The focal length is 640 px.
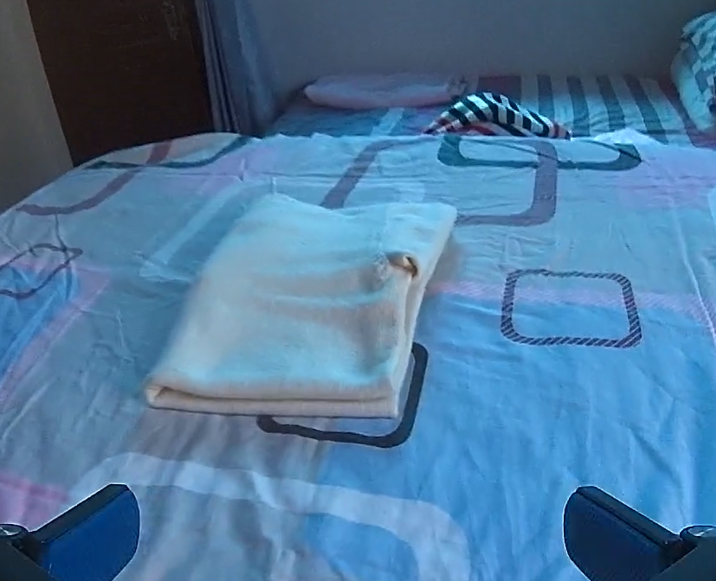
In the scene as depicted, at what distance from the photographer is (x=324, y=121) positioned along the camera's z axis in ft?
6.314

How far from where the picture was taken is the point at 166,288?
22.86 inches

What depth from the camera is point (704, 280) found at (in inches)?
18.89

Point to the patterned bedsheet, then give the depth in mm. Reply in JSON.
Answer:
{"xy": [615, 413], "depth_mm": 369}

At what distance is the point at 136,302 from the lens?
1.854 ft

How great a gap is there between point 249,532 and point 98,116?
271.4 centimetres

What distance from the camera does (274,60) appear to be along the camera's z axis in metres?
2.319

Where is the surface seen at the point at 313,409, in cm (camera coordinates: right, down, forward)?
(-2.8, 7.4, 40.2)

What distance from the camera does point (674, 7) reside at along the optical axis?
185.7 cm

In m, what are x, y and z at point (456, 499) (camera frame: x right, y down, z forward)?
(0.053, 0.111, 0.332)

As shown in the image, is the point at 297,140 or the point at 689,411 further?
the point at 297,140

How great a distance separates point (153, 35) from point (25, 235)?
6.263ft

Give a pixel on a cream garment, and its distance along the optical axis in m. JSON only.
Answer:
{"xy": [312, 314], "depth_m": 0.465}

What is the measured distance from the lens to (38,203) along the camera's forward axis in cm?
82.7

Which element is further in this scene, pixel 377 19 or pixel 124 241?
pixel 377 19

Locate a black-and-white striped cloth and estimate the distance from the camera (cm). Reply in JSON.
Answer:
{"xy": [493, 115], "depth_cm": 123.8}

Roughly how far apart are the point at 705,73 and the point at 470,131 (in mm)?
865

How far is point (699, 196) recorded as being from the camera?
0.614 meters

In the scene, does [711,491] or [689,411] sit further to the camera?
[689,411]

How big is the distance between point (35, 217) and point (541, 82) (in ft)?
5.587
